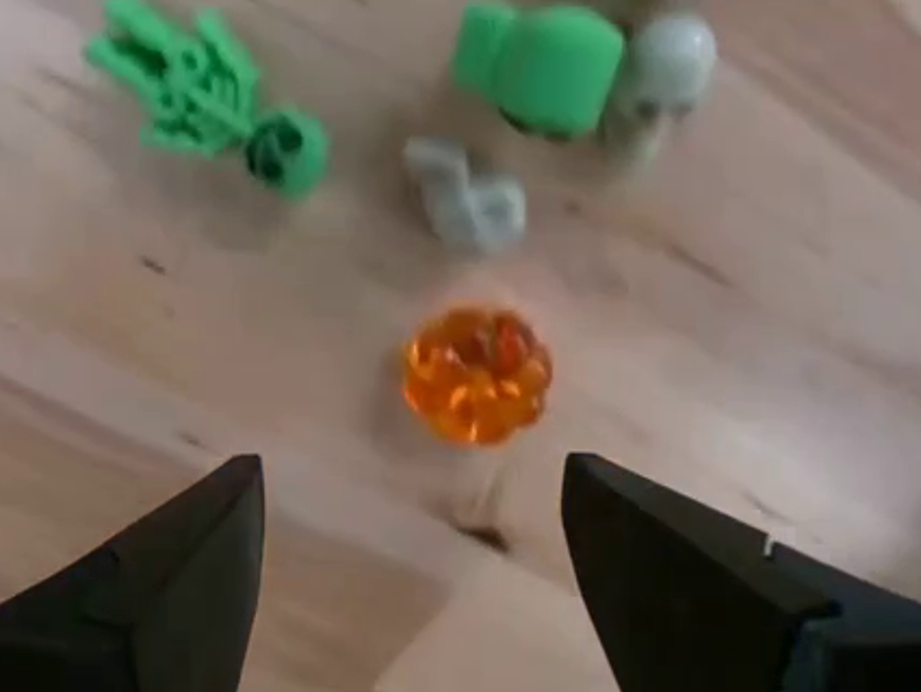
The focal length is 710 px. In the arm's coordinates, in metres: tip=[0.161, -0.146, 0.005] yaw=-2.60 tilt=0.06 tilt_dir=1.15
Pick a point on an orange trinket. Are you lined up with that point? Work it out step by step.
Orange trinket: at (475, 376)
Where the gripper would land: (423, 432)
Error right in the picture ≈ 0.007 m
Error up in the picture ≈ 0.014 m
Picture right, in the arm's axes = (cos(yaw), sin(yaw)) = (cos(-2.60), sin(-2.60)) = (-0.857, -0.516)
Picture up, in the arm's axes = (-sin(yaw), cos(yaw)) = (0.516, -0.857)
Move = error right · picture right + error up · picture up = 0.007 · (-0.857, -0.516) + 0.014 · (0.516, -0.857) = (0.001, -0.016) m
Goal = tip + move = (0.161, -0.146) + (0.001, -0.016) = (0.162, -0.162) m
Length of the move = √(0.001² + (-0.016)²) = 0.016 m
Lined up (within 0.02 m)? 0.016 < 0.02, so yes
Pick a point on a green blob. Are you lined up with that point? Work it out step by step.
Green blob: at (536, 57)
Where the gripper would land: (423, 432)
Error right in the picture ≈ 0.009 m
Error up in the picture ≈ 0.061 m
Picture right, in the arm's axes = (cos(yaw), sin(yaw)) = (cos(-2.60), sin(-2.60)) = (-0.857, -0.516)
Picture up, in the arm's axes = (-sin(yaw), cos(yaw)) = (0.516, -0.857)
Move = error right · picture right + error up · picture up = 0.009 · (-0.857, -0.516) + 0.061 · (0.516, -0.857) = (0.024, -0.057) m
Goal = tip + move = (0.161, -0.146) + (0.024, -0.057) = (0.185, -0.203) m
Length of the move = √(0.024² + (-0.057)²) = 0.062 m
Lined up (within 0.02 m)? 0.062 ≥ 0.02, so no
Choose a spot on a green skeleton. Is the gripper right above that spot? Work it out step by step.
Green skeleton: at (200, 81)
Where the gripper would land: (423, 432)
Error right in the picture ≈ -0.033 m
Error up in the picture ≈ 0.058 m
Picture right, in the arm's axes = (cos(yaw), sin(yaw)) = (cos(-2.60), sin(-2.60)) = (-0.857, -0.516)
Picture up, in the arm's axes = (-sin(yaw), cos(yaw)) = (0.516, -0.857)
Move = error right · picture right + error up · picture up = -0.033 · (-0.857, -0.516) + 0.058 · (0.516, -0.857) = (0.058, -0.033) m
Goal = tip + move = (0.161, -0.146) + (0.058, -0.033) = (0.219, -0.179) m
Length of the move = √(0.058² + (-0.033)²) = 0.067 m
Lined up (within 0.02 m)? 0.067 ≥ 0.02, so no
